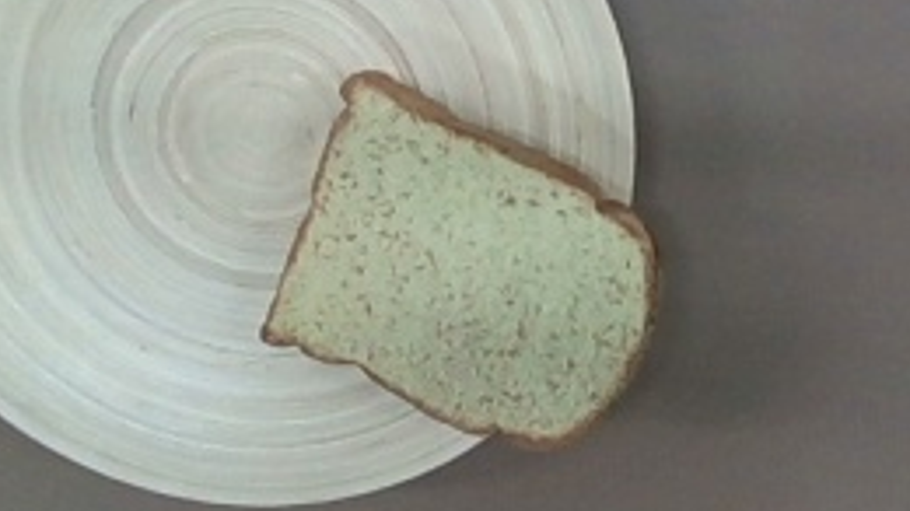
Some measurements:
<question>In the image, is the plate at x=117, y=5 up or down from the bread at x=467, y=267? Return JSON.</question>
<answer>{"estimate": "up"}</answer>
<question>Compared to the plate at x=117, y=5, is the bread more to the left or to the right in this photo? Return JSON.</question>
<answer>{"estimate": "right"}</answer>
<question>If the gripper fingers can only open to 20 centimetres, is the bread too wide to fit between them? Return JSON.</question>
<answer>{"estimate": false}</answer>
